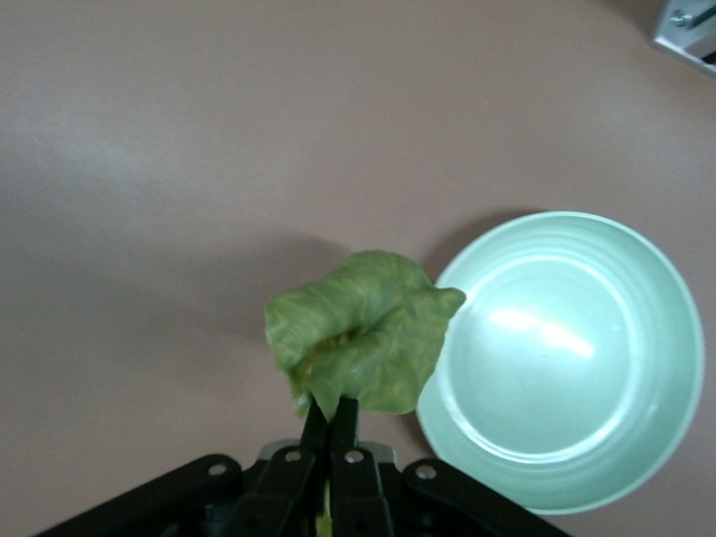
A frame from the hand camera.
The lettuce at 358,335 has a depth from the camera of 18cm.
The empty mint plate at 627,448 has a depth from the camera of 30cm.
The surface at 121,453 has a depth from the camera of 26cm.
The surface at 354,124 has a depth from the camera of 29cm.
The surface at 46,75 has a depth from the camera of 26cm.
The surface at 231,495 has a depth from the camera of 11cm.
